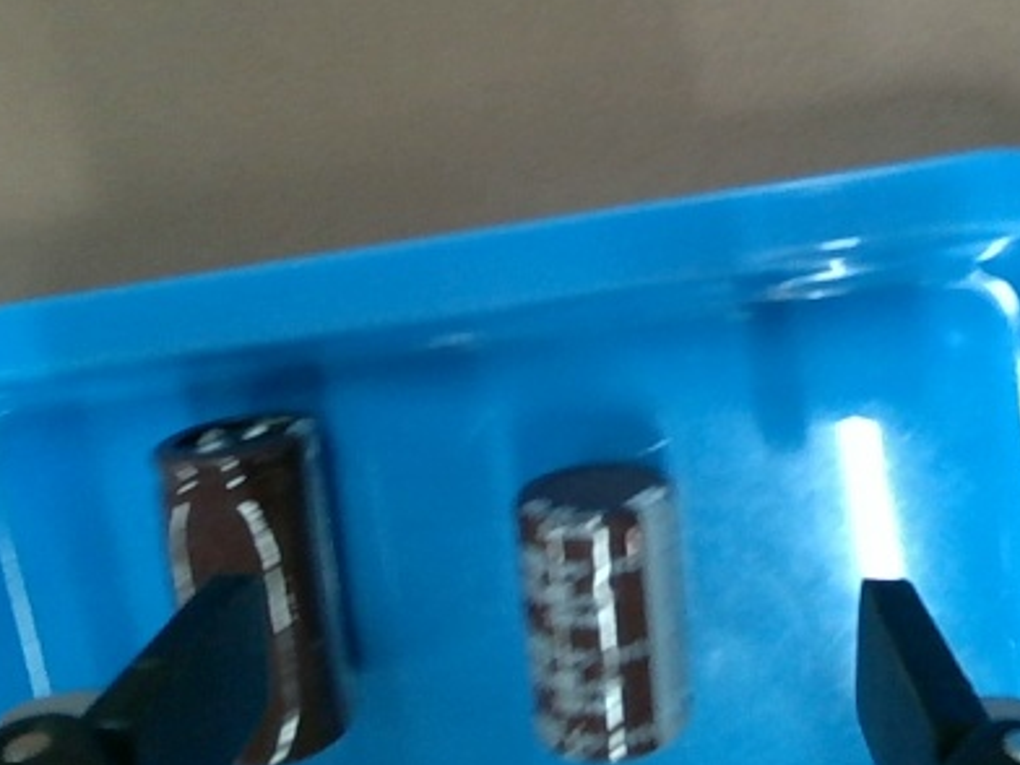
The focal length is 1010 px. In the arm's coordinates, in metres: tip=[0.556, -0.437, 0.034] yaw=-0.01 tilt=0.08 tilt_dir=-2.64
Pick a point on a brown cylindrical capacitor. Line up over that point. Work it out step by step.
Brown cylindrical capacitor: pixel (597, 524)
Spot straight below the gripper: (569, 601)
Error right in the image ≈ 0.005 m
Error up in the image ≈ 0.014 m
Image right, in the arm's axes = (cos(yaw), sin(yaw)) = (cos(-0.01), sin(-0.01)) = (1.000, -0.010)
Image up, in the arm's axes = (-sin(yaw), cos(yaw)) = (0.010, 1.000)
Move = error right * image right + error up * image up = 0.005 * (1.000, -0.010) + 0.014 * (0.010, 1.000) = (0.005, 0.014) m
New position = tip + move = (0.556, -0.437) + (0.005, 0.014) = (0.561, -0.423) m
Distance to move = sqrt(0.005^2 + 0.014^2) = 0.015 m
Lined up already (within 0.02 m)? 0.015 < 0.02, so yes
